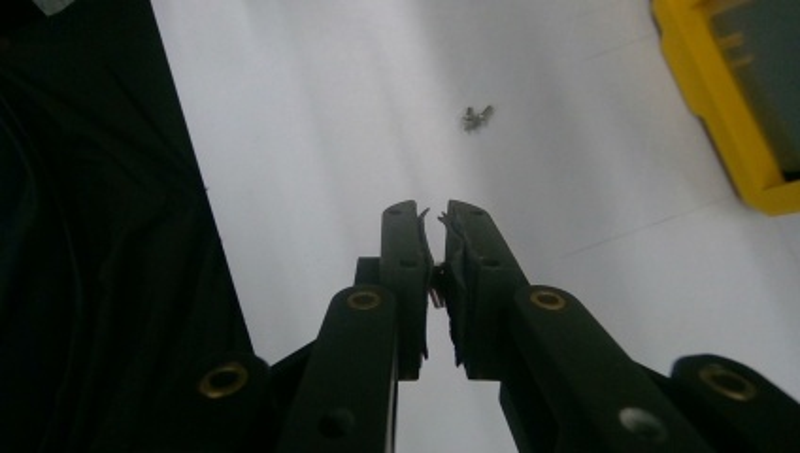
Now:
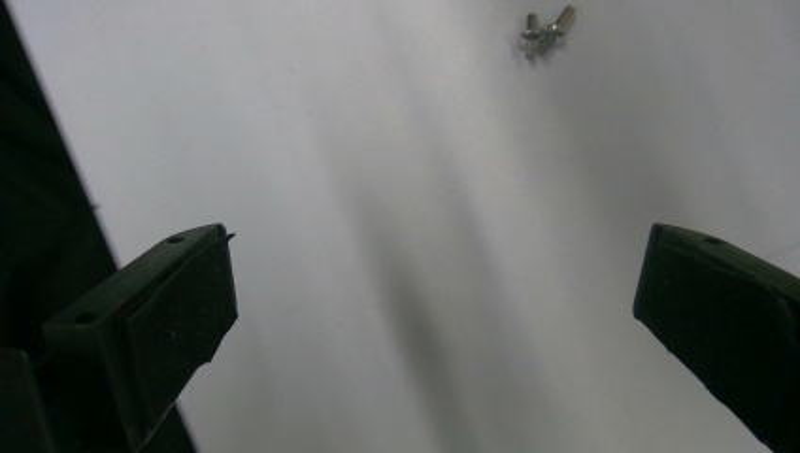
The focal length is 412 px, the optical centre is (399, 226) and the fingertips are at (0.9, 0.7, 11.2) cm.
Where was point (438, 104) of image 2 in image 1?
[415, 150]
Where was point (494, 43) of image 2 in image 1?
[449, 120]
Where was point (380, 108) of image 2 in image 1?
[382, 149]
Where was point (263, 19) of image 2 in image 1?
[320, 93]
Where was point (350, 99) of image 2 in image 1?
[365, 142]
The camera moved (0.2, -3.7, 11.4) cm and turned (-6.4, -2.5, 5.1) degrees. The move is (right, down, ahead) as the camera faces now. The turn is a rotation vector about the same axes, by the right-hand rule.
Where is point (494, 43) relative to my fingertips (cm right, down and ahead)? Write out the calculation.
Match in image 1: (449, 120)
Lens distortion: small
Corrected for the turn = (449, 120) rotated by (6.4, 2.5, -5.1) degrees = (457, 63)
Disparity in x = 457 - 494 = -37 px
Pixels from centre = 457 - 399 = 58 px
Depth = (focal length * move right - pixels from centre * move ahead) / disparity = (412 * 0.2 - 58 * 11.4) / (-37) = (82.4 - 661.2) / (-37) = -578.8 / (-37) = 15.6 cm
Right of the camera = (x - centre x) * depth / focal length = (494 - 399) * 15.6 / 412 = 3.6 cm
Down from the camera = (y - centre y) * depth / focal length = (43 - 226) * 15.6 / 412 = -6.9 cm
Offset = (right, down, depth) - fingertips = (3.6, -6.9, 15.6) - (0.9, 0.7, 11.2) = (2.7, -7.6, 4.4) cm
Between the fingers? no
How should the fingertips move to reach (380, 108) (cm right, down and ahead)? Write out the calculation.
Match in image 1: (382, 149)
Lens distortion: small
Corrected for the turn = (382, 149) rotated by (6.4, 2.5, -5.1) degrees = (391, 101)
Disparity in x = 391 - 380 = 11 px
Pixels from centre = 391 - 399 = -8 px
Depth = (focal length * move right - pixels from centre * move ahead) / disparity = (412 * 0.2 - (-8) * 11.4) / 11 = (82.4 - (-91.2)) / 11 = 173.6 / 11 = 15.8 cm
Right of the camera = (x - centre x) * depth / focal length = (380 - 399) * 15.8 / 412 = -0.7 cm
Down from the camera = (y - centre y) * depth / focal length = (108 - 226) * 15.8 / 412 = -4.5 cm
Offset = (right, down, depth) - fingertips = (-0.7, -4.5, 15.8) - (0.9, 0.7, 11.2) = (-1.6, -5.2, 4.6) cm
Between the fingers? no
